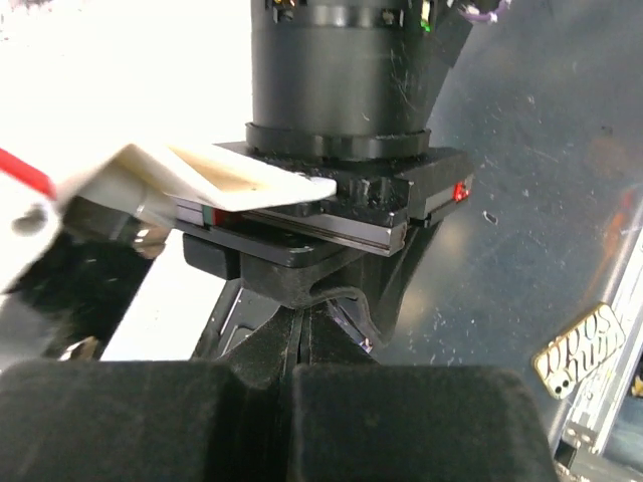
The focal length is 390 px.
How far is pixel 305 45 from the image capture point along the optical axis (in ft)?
0.338

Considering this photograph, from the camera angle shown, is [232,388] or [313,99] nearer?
[232,388]

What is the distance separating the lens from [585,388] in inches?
22.41

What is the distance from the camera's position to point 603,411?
57.8 cm

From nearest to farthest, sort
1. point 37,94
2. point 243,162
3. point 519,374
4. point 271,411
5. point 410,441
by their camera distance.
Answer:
1. point 410,441
2. point 271,411
3. point 243,162
4. point 37,94
5. point 519,374

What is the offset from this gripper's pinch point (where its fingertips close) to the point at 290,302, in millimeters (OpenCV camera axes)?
(-2, -4, -45)

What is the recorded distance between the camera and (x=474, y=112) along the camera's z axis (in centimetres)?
51.3

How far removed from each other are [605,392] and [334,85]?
0.681 meters

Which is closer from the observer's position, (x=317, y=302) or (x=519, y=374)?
(x=317, y=302)

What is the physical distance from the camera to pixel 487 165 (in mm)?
521

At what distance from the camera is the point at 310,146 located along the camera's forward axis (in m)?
0.111

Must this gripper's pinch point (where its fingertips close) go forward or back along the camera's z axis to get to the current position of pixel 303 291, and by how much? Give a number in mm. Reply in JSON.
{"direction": "back", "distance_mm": 46}

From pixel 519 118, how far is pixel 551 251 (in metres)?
0.190

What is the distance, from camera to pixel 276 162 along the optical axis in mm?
111

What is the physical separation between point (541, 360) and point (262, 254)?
0.572m

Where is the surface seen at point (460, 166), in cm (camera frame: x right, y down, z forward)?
(4.7, -2.8, 13.7)

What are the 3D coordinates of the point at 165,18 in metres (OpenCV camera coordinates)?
(-0.170, -0.243, 0.417)

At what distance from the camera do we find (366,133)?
0.361 ft

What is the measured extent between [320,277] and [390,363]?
424 mm

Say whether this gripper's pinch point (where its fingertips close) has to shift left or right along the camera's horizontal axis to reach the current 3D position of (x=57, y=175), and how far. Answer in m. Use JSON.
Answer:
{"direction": "left", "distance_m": 0.031}

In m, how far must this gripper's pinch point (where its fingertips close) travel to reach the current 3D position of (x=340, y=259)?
0.044

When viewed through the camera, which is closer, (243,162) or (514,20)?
(243,162)

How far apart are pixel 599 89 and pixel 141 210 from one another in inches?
27.11

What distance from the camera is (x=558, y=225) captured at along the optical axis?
554 millimetres

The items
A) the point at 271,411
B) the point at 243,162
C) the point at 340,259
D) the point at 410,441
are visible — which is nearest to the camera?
the point at 410,441

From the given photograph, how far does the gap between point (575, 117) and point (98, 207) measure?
65.3 centimetres

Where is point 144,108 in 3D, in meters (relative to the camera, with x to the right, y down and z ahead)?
(-0.191, -0.146, 0.415)
